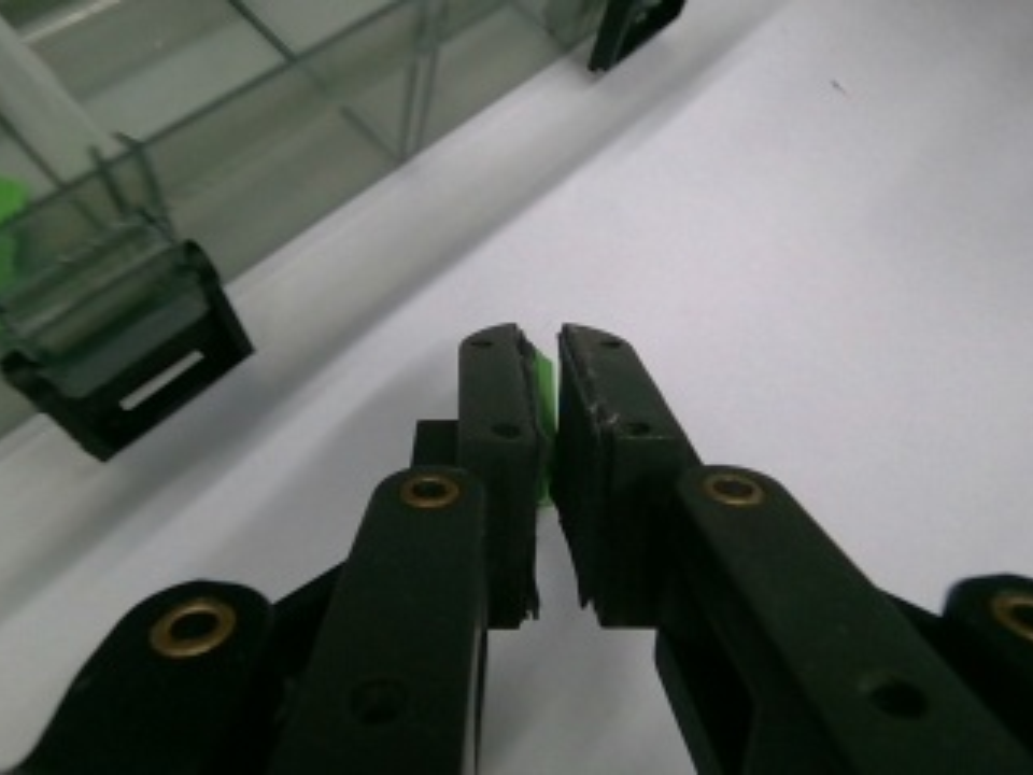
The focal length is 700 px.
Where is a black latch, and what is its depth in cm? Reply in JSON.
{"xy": [121, 330], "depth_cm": 8.6}
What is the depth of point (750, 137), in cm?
15.4
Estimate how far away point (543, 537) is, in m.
0.10
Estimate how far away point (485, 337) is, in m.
0.10
